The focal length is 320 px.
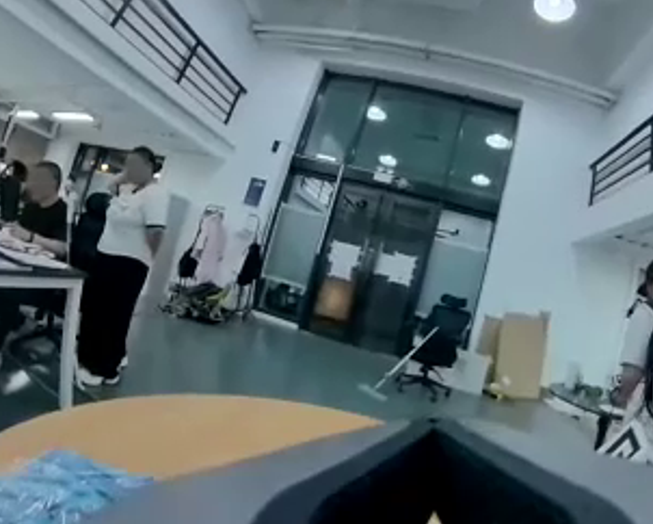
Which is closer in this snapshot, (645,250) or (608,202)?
(608,202)

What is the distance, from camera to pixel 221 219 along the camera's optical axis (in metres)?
4.718

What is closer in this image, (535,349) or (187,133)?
(535,349)

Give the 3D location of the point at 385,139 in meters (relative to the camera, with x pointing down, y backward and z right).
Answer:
(-1.889, -4.819, 0.841)

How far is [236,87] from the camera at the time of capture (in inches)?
197.34

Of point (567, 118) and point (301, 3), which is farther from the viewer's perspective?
point (301, 3)

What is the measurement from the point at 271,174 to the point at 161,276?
2.169 metres

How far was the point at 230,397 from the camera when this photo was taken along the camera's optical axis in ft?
2.548

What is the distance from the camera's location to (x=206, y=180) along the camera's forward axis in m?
5.200

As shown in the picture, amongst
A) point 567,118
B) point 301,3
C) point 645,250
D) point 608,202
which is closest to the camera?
point 608,202

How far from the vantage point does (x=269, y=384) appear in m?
2.810

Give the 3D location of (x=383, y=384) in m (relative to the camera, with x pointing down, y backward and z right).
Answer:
(1.291, -3.300, 0.552)

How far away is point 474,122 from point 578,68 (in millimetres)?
1815

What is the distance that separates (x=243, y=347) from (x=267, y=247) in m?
1.899

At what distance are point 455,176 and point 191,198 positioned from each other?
4.055 meters

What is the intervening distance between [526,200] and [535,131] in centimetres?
110.4

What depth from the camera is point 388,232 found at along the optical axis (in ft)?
15.406

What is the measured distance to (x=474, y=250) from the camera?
4310 mm

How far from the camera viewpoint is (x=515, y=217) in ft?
12.731

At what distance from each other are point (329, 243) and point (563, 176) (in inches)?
140.62

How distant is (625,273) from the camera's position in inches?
128.50

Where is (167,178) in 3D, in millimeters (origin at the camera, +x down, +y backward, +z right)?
(-1316, -5389, -2630)

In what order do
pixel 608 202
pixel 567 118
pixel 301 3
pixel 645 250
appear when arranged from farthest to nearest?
1. pixel 301 3
2. pixel 567 118
3. pixel 645 250
4. pixel 608 202
